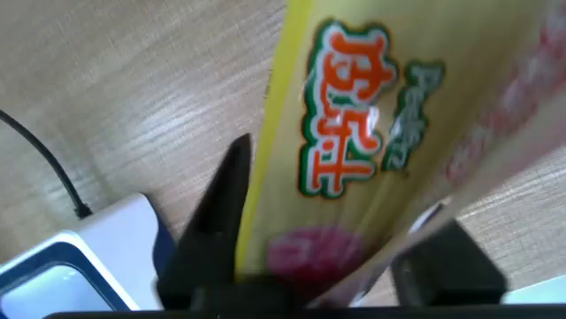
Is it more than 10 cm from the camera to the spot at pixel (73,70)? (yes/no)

yes

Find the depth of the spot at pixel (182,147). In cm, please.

roughly 20.4 cm

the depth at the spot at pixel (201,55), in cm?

roughly 18.9 cm

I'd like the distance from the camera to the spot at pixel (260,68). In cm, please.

roughly 18.7 cm

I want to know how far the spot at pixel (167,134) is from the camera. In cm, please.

roughly 20.3 cm

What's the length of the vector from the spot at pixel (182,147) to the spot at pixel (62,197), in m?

roughly 0.103 m

